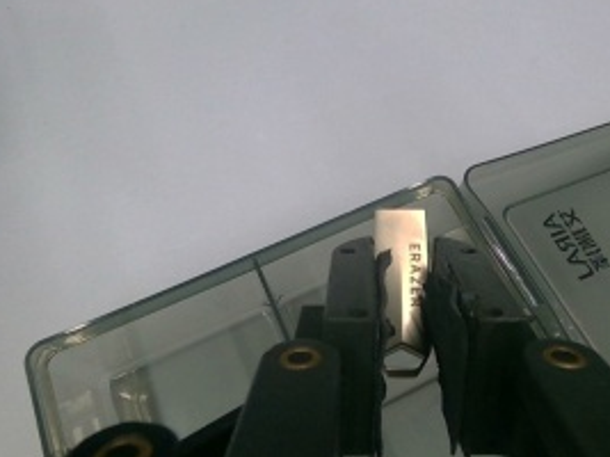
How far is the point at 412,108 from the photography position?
0.709 feet

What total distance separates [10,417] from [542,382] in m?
0.175

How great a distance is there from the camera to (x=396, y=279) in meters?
0.098

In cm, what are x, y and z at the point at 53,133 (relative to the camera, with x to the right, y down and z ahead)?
(-10.6, -4.0, 22.7)

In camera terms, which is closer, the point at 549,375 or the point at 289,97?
the point at 549,375

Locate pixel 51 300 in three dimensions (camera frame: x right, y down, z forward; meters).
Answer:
(-0.091, 0.026, 0.191)

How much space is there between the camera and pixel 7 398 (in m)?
0.176

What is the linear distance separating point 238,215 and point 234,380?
2.50 inches

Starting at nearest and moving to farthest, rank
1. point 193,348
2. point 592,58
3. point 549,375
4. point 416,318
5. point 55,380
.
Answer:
point 549,375 < point 416,318 < point 55,380 < point 193,348 < point 592,58

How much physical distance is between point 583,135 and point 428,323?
13.0 cm

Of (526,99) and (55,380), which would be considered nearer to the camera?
(55,380)

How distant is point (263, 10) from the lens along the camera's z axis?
0.823ft

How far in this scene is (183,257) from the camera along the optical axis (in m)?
0.193

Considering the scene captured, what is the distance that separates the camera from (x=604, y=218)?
6.73 inches

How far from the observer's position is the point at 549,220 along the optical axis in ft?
0.557

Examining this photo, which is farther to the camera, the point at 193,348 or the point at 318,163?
the point at 318,163

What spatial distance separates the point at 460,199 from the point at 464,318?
82mm

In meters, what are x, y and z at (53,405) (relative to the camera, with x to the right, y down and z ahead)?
(-0.066, 0.047, 0.137)

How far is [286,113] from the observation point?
0.724ft

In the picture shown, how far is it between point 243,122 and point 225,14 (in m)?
0.067

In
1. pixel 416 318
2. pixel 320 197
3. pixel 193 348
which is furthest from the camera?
pixel 320 197

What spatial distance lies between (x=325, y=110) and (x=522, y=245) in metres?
0.103

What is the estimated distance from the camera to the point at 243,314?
179 millimetres
